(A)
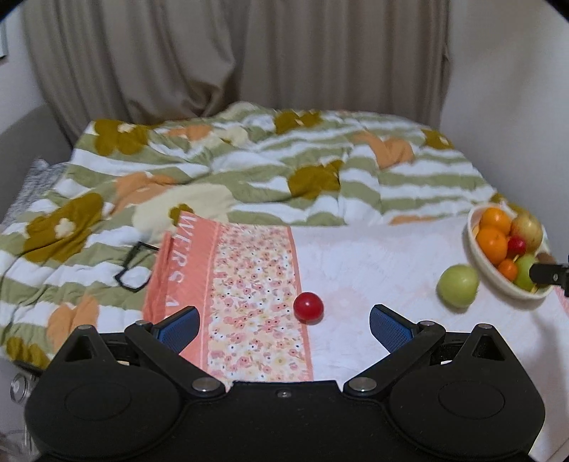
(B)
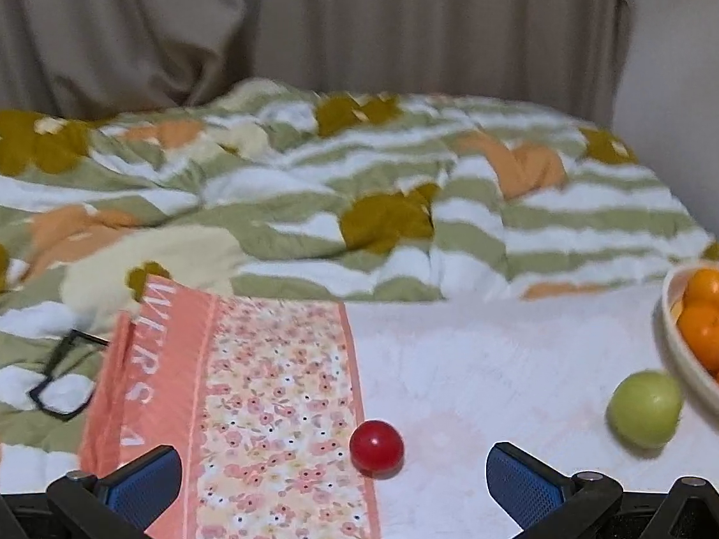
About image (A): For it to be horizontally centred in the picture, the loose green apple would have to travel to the left.
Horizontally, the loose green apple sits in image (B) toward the right.
